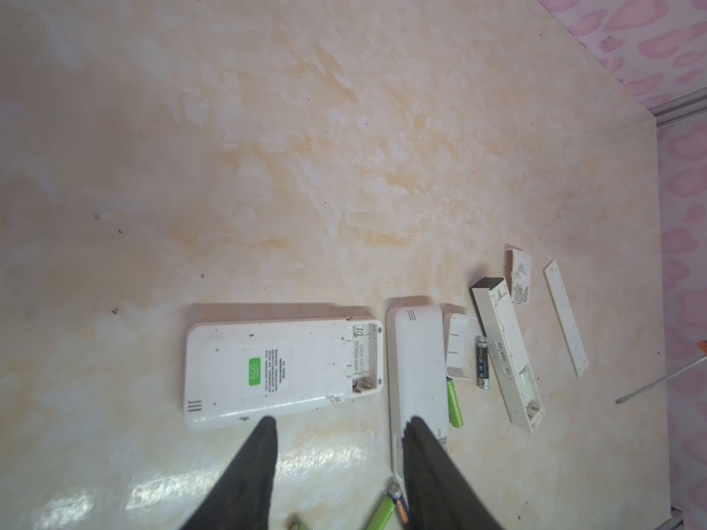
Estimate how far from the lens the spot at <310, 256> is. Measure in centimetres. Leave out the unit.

21.8

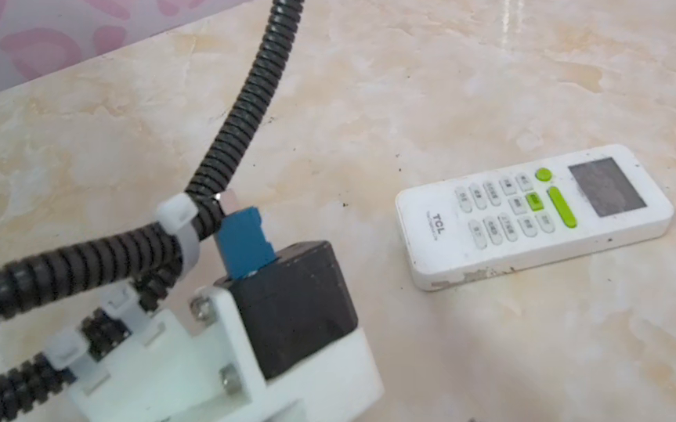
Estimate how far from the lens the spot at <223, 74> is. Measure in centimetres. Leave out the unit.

41.6

